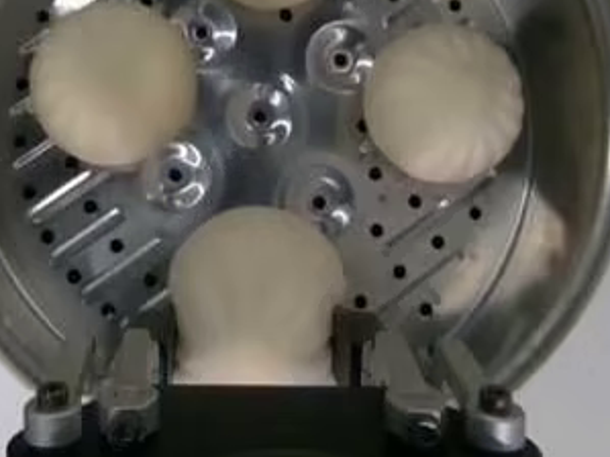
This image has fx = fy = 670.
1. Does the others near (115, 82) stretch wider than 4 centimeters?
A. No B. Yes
B
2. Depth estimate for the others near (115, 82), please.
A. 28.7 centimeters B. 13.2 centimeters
A
